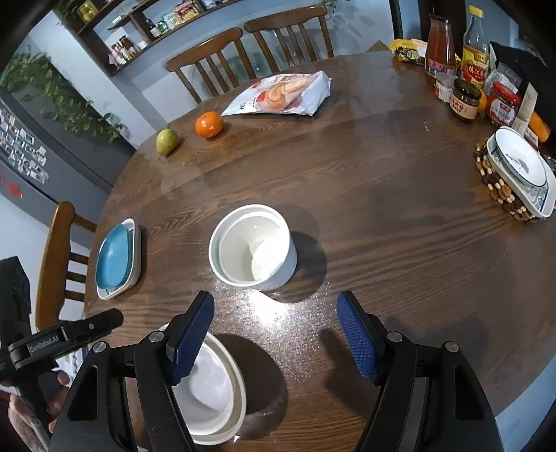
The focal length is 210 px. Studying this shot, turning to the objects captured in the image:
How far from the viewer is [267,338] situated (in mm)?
216

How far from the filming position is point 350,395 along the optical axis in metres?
0.164

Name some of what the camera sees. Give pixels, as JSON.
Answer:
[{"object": "beaded trivet", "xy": [499, 189]}]

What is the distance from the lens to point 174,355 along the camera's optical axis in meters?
0.067

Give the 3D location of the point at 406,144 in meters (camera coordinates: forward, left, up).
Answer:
(0.255, -0.195, 0.139)

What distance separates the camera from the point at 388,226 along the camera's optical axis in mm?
222

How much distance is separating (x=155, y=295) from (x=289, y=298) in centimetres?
21.7

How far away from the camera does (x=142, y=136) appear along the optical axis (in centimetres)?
111.7

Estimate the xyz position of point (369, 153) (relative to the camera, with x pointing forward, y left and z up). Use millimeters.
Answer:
(269, -133, 120)

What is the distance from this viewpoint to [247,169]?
32.8cm

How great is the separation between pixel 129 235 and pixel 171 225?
3.49 inches

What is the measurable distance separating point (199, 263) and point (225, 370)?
16.0 centimetres

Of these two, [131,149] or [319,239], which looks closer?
[319,239]

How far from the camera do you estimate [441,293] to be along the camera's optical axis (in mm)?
172

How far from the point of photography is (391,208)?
0.229 meters

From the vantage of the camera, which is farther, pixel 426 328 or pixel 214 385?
pixel 214 385

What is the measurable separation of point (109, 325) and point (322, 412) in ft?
0.739

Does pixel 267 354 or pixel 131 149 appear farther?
pixel 131 149
